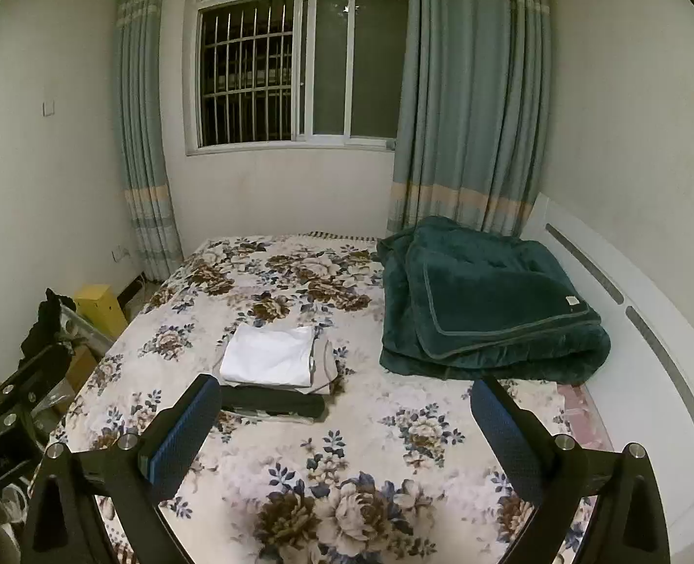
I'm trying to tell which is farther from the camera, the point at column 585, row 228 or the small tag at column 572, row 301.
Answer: point at column 585, row 228
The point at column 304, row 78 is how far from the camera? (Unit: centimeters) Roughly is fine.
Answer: 159
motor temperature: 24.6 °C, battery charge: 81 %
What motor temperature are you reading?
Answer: My motor temperature reads 24.6 °C.
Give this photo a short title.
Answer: Bedroom with folded bedding
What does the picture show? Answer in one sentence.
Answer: A bedroom with a floral-covered bed holding a folded dark green blanket and a small stack of folded cloth items, with a barred window and blue-grey curtains behind it and two dark gripper fingers in the foreground.
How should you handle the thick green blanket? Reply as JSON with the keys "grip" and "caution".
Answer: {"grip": "pinch a thick folded edge firmly and lift slowly", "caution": "it is bulky and may unfold, so support it from below if possible"}
